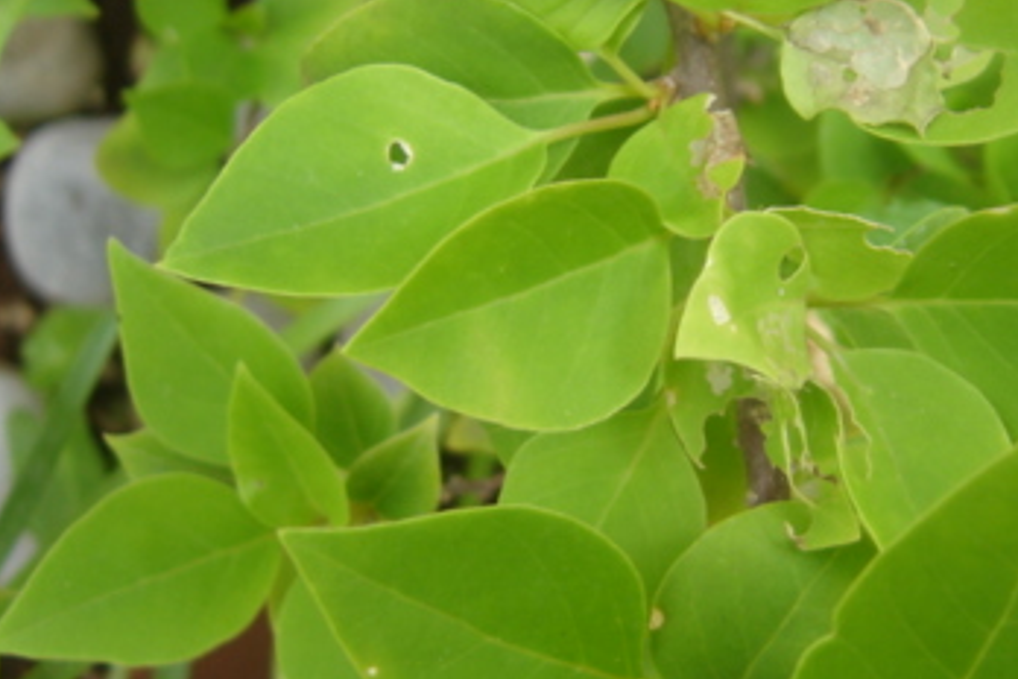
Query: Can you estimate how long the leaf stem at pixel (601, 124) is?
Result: 19 mm
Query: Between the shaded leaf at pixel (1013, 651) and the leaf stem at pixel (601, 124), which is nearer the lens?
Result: the shaded leaf
